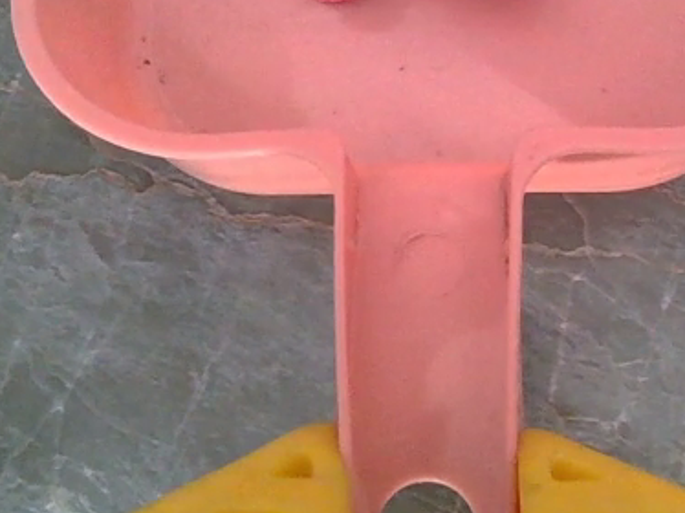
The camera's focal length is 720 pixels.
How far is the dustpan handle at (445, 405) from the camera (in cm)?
8.8
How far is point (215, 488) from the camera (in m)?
0.072
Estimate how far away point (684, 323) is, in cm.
12.8
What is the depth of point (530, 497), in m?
0.072
